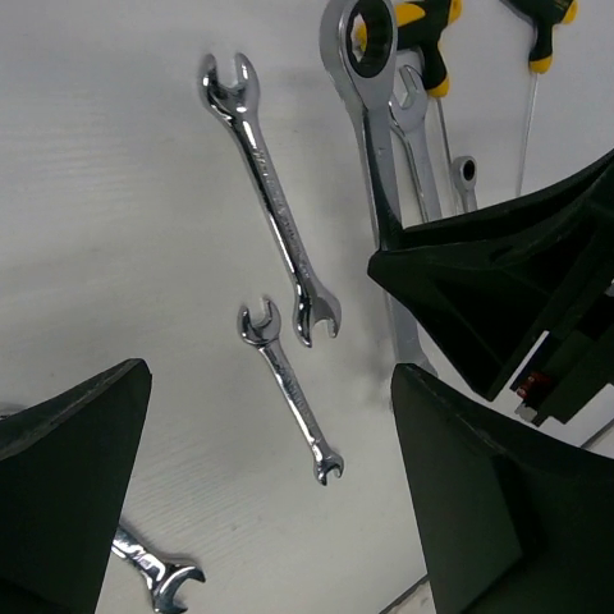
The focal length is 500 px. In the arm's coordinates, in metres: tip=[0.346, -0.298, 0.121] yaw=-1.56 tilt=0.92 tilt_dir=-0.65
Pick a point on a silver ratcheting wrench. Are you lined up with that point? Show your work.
Silver ratcheting wrench: at (164, 576)
Going straight down, the gripper lands at: (144, 319)
Gap right in the image ≈ 0.003 m
Gap up in the image ≈ -0.134 m
Image right, in the arm's axes = (cos(yaw), sin(yaw)) = (cos(-1.56), sin(-1.56)) = (0.011, -1.000)
Image up, in the arm's axes = (-sin(yaw), cos(yaw)) = (1.000, 0.011)
Move = gap right × image right + gap up × image up = 0.003 × (0.011, -1.000) + (-0.134) × (1.000, 0.011) = (-0.134, -0.004) m
New position = tip + move = (0.346, -0.298) + (-0.134, -0.004) = (0.212, -0.302) m
Distance to move = √((-0.134)² + (-0.004)²) = 0.134 m
Lined up (within 0.02 m)? 0.134 ≥ 0.02, so no
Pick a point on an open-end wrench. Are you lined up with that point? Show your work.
Open-end wrench: at (233, 105)
Going straight down, the gripper lands at: (144, 319)
Gap right in the image ≈ 0.044 m
Gap up in the image ≈ 0.094 m
Image right, in the arm's axes = (cos(yaw), sin(yaw)) = (cos(-1.56), sin(-1.56)) = (0.011, -1.000)
Image up, in the arm's axes = (-sin(yaw), cos(yaw)) = (1.000, 0.011)
Move = gap right × image right + gap up × image up = 0.044 × (0.011, -1.000) + 0.094 × (1.000, 0.011) = (0.094, -0.043) m
New position = tip + move = (0.346, -0.298) + (0.094, -0.043) = (0.440, -0.341) m
Distance to move = √(0.094² + (-0.043)²) = 0.103 m
Lined up (within 0.02 m)? 0.103 ≥ 0.02, so no
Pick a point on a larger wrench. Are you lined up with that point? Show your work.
Larger wrench: at (363, 82)
Going straight down, the gripper lands at: (144, 319)
Gap right in the image ≈ 0.056 m
Gap up in the image ≈ 0.092 m
Image right, in the arm's axes = (cos(yaw), sin(yaw)) = (cos(-1.56), sin(-1.56)) = (0.011, -1.000)
Image up, in the arm's axes = (-sin(yaw), cos(yaw)) = (1.000, 0.011)
Move = gap right × image right + gap up × image up = 0.056 × (0.011, -1.000) + 0.092 × (1.000, 0.011) = (0.093, -0.055) m
New position = tip + move = (0.346, -0.298) + (0.093, -0.055) = (0.439, -0.353) m
Distance to move = √(0.093² + (-0.055)²) = 0.108 m
Lined up (within 0.02 m)? 0.108 ≥ 0.02, so no
